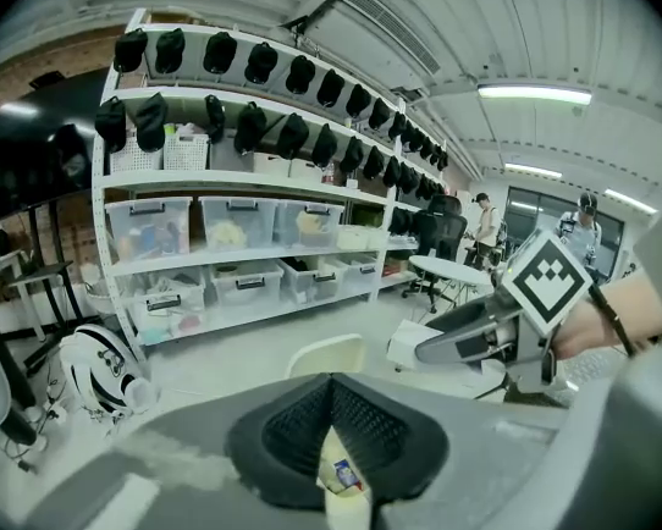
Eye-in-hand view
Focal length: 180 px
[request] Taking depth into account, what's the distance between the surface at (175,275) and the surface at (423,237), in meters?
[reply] 2.171 meters.
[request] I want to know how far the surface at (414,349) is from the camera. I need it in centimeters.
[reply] 19.9 centimeters.
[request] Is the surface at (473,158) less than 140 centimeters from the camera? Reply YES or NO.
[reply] NO.
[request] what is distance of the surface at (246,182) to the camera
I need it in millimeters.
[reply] 887 millimeters.
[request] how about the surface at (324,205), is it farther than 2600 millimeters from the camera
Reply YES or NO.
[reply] NO.
